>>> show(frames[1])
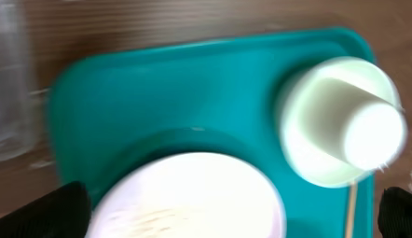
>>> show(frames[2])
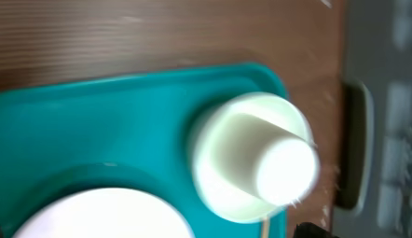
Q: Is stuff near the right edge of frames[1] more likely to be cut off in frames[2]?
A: no
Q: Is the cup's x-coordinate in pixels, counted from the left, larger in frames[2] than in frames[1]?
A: no
